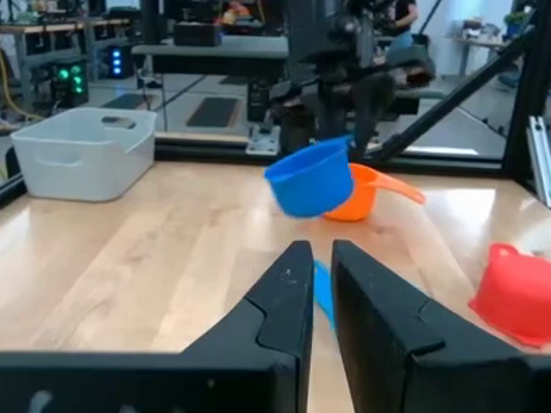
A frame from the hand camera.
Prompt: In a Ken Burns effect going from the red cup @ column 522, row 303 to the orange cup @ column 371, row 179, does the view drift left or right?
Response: Left.

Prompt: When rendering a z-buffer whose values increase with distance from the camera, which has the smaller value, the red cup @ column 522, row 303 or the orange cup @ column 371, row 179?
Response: The red cup.

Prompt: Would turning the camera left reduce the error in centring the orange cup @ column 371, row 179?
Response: No.

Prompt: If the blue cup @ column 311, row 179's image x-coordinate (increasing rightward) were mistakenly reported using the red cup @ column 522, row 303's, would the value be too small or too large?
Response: Too large.

